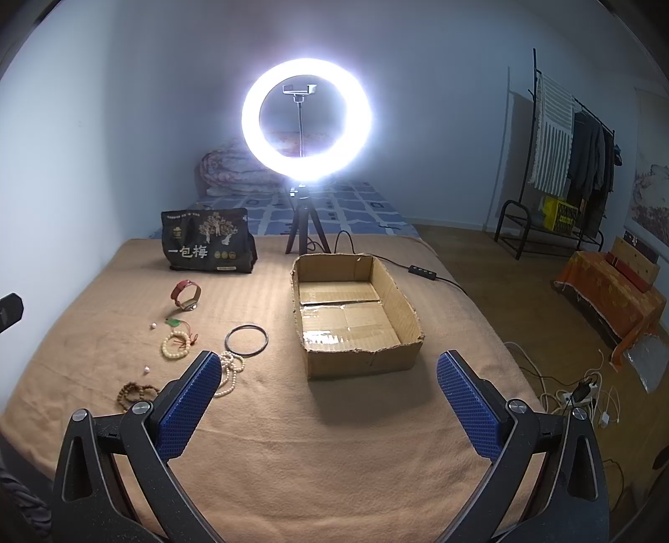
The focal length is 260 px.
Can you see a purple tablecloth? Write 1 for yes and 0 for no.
0
So how far away from us is the surface at column 462, row 206 in this picture in m?
1.881
So how far away from us is the surface at column 337, row 397 in this picture in m?
0.315
Point to an open cardboard box, then give the depth in m. Answer 'None' if you can't see it.
column 356, row 313, 0.461 m
